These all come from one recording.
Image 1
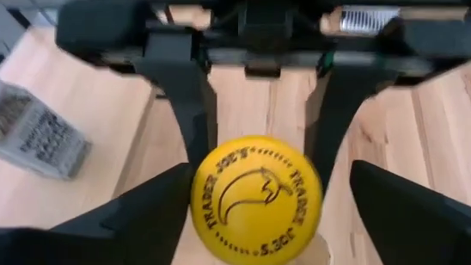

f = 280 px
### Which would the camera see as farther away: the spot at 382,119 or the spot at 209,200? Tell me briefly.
The spot at 382,119.

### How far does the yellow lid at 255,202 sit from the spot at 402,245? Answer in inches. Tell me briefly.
Approximately 1.8 inches.

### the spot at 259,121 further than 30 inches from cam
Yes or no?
No

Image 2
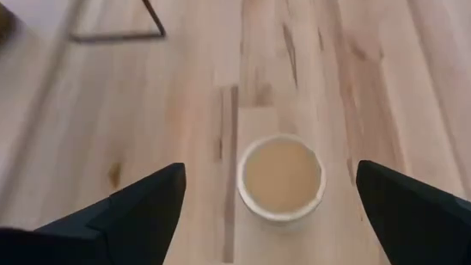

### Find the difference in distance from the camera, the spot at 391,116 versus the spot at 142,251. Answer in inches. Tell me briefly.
It's 8.8 inches deeper.

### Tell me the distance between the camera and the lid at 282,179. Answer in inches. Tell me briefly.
The depth is 7.1 inches.

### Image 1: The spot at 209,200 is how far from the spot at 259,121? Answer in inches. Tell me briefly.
Around 13.3 inches.

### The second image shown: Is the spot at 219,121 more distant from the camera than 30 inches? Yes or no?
No

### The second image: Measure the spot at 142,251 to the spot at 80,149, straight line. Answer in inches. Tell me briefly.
Around 12.3 inches.

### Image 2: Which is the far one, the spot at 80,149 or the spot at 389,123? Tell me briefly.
The spot at 80,149 is the more distant one.

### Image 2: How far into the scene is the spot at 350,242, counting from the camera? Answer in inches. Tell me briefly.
Estimated at 10.1 inches.

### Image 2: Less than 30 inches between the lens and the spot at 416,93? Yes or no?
Yes

